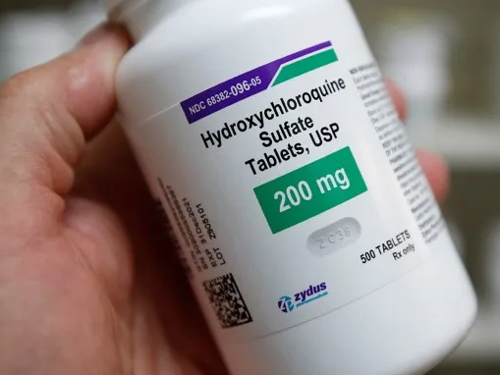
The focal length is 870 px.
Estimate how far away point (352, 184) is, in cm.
21.1
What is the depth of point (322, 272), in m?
0.208
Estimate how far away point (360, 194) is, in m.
0.211
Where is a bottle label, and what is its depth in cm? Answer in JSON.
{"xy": [289, 191], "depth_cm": 20.7}
